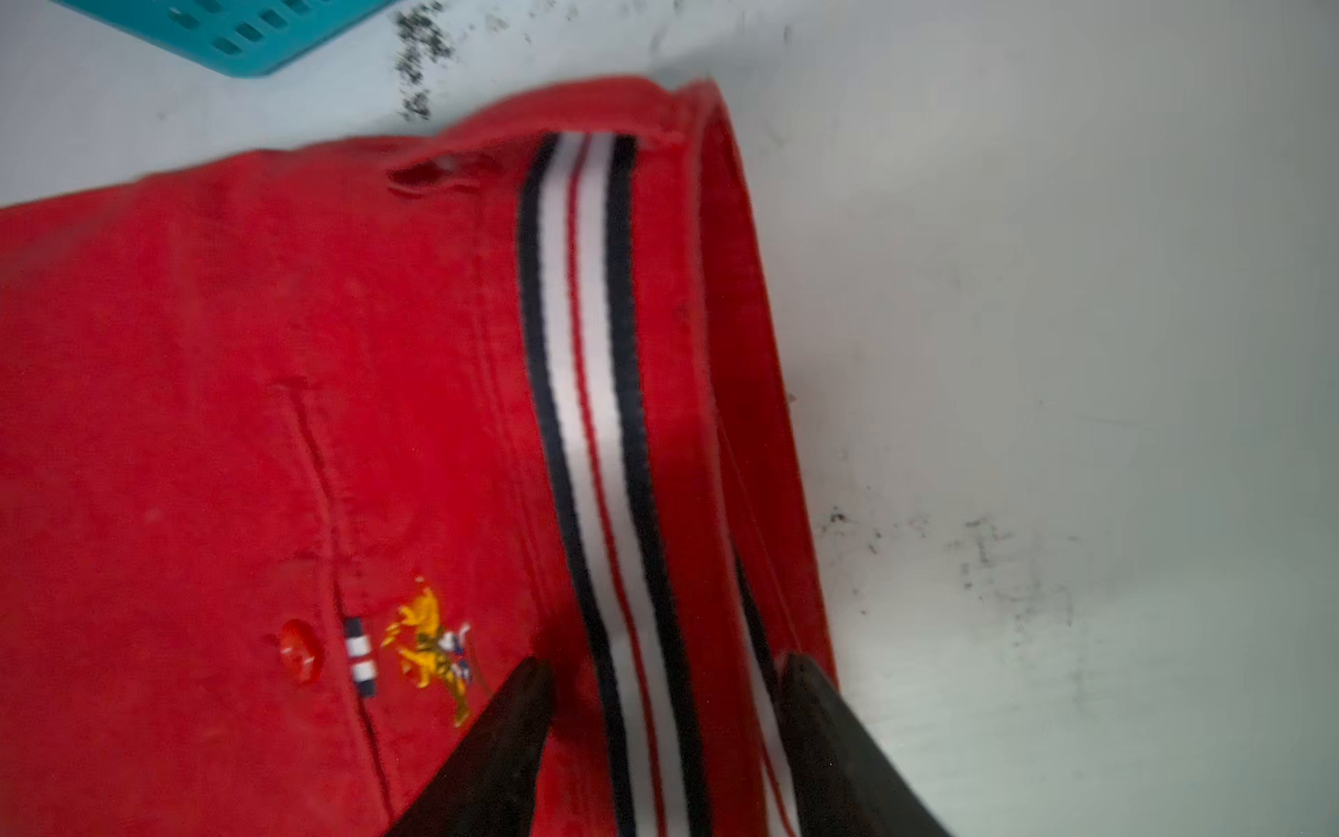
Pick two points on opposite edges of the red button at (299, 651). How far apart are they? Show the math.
True size ~ 1.6 cm
Opposite edges: (285, 623), (314, 679)
Apparent size = sqrt((314 - 285)**2 + (679 - 623)**2) = 63 px
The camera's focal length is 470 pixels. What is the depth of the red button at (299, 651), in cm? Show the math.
Depth = focal length * true size / apparent size = 470 * 1.6 / 63 = 11.9 cm
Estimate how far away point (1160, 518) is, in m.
0.12
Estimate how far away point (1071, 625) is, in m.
0.13
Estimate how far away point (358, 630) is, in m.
0.12
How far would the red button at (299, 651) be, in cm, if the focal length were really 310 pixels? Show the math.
Depth = focal length * true size / apparent size = 310 * 1.6 / 63 = 7.9 cm
